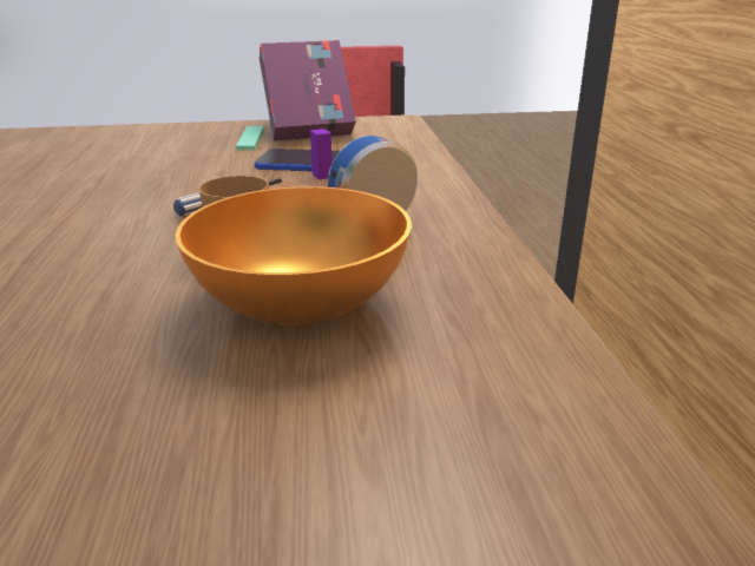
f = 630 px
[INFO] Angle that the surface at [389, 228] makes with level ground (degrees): 70 degrees
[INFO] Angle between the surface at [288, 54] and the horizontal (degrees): 49 degrees
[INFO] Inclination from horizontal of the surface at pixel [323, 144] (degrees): 89 degrees
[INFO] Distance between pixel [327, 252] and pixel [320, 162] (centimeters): 25 cm
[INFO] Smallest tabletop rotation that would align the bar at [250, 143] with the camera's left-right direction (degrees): 87 degrees
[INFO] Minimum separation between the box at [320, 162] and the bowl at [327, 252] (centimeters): 22 cm
